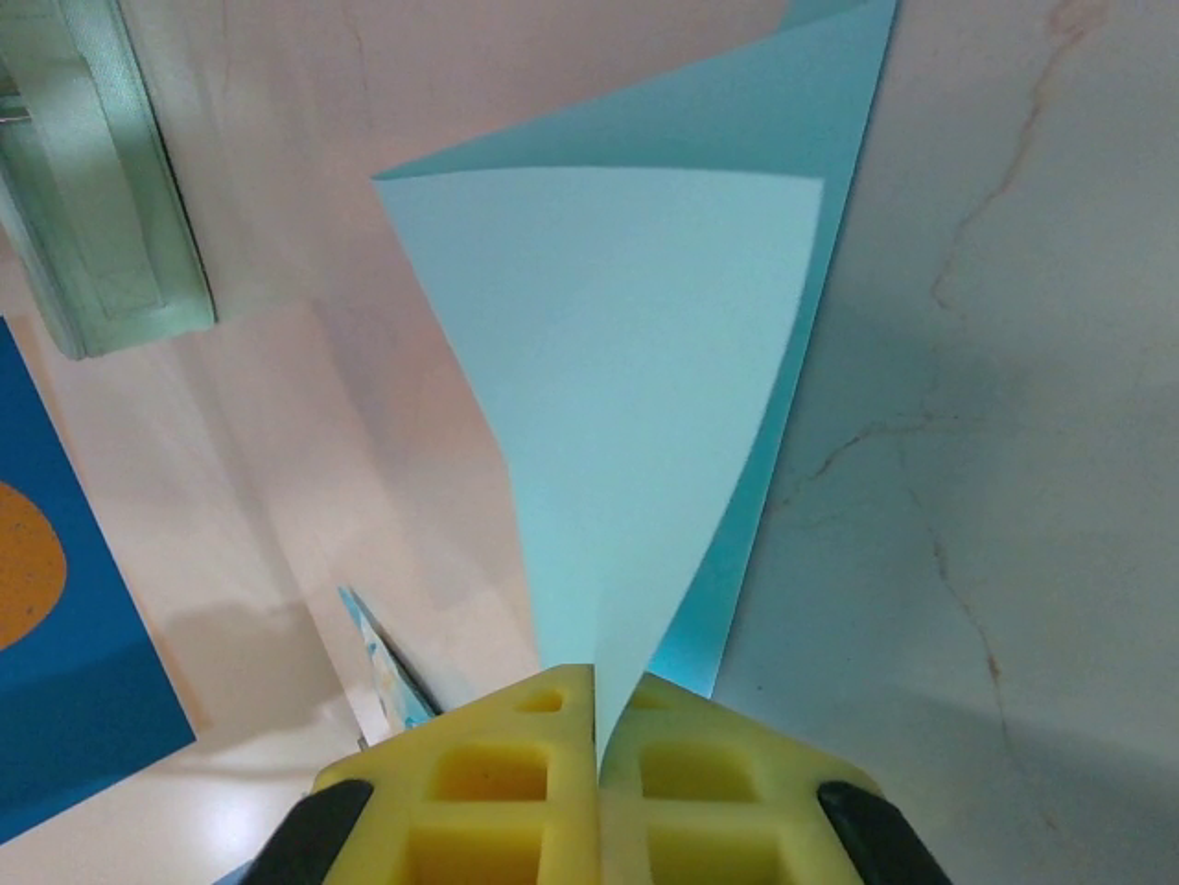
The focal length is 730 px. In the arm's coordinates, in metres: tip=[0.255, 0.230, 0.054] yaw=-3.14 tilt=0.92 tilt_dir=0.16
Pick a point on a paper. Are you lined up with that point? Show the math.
Paper: at (619, 253)
Where the gripper would land if lowered vertically: (811, 561)
Error right in the picture ~ -0.039 m
Error up in the picture ~ 0.042 m
Picture right, in the arm's axes = (cos(yaw), sin(yaw)) = (cos(-3.14), sin(-3.14)) = (-1.000, -0.002)
Picture up, in the arm's axes = (-sin(yaw), cos(yaw)) = (0.002, -1.000)
Move = error right * picture right + error up * picture up = -0.039 * (-1.000, -0.002) + 0.042 * (0.002, -1.000) = (0.039, -0.042) m
New position = tip + move = (0.255, 0.230) + (0.039, -0.042) = (0.294, 0.188) m
Distance to move = sqrt(0.039**2 + (-0.042)**2) = 0.057 m
Lined up (within 0.02 m)? 0.057 >= 0.02, so no
